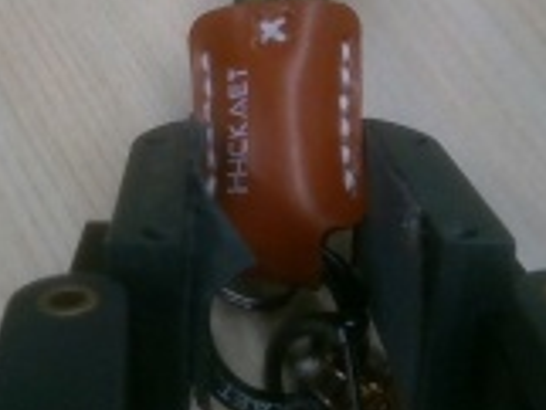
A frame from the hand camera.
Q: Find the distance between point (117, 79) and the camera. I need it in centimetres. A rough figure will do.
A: I'd say 13cm.
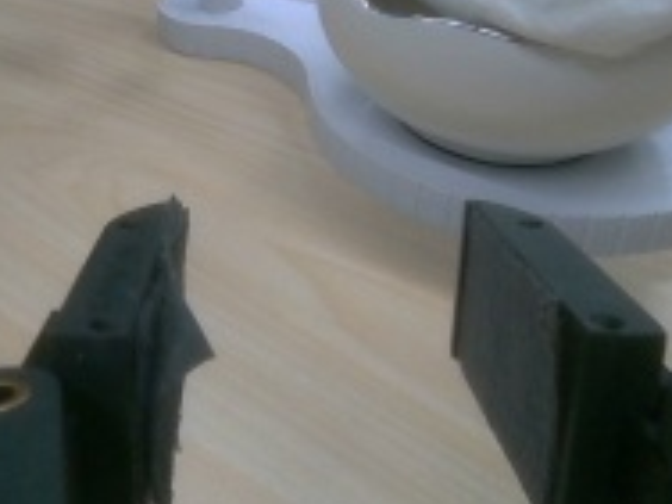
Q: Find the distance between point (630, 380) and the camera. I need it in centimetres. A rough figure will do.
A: I'd say 8cm.
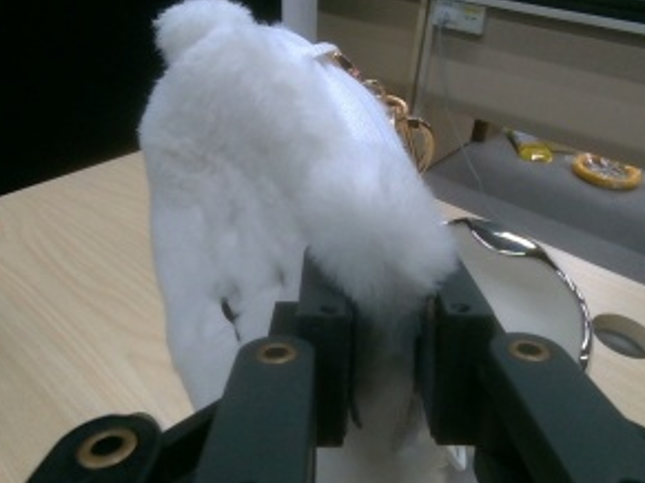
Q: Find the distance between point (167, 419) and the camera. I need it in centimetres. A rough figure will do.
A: I'd say 30cm.
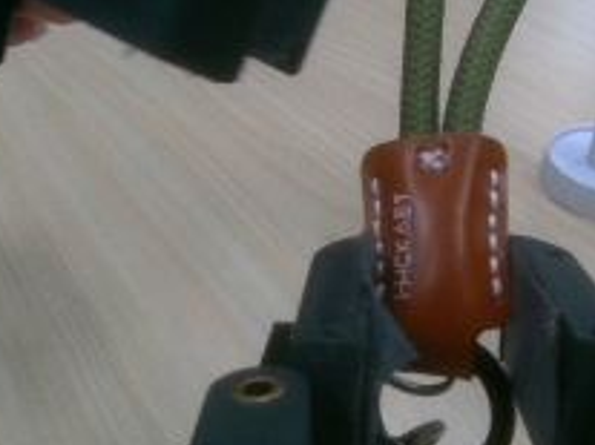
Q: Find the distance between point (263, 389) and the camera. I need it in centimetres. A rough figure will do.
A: I'd say 7cm.
